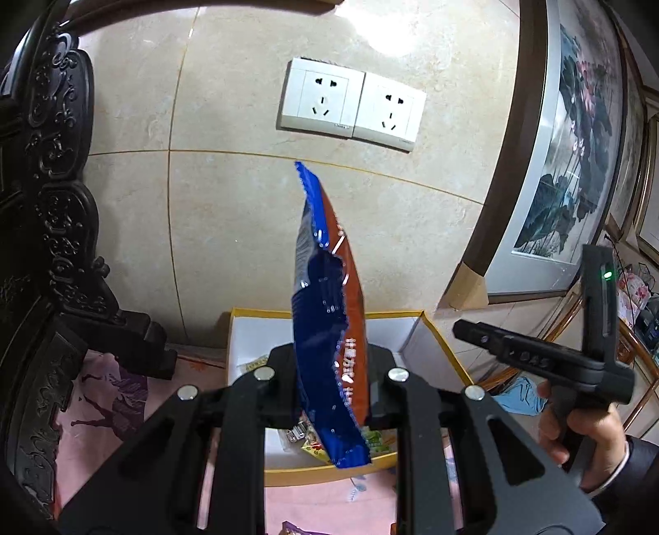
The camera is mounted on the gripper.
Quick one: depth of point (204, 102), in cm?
approximately 21.8 centimetres
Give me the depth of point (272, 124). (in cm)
approximately 25.2 centimetres
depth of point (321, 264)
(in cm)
approximately 7.4 centimetres
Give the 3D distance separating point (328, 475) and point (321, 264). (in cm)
approximately 26.5 centimetres
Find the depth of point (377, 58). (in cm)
approximately 22.7 centimetres
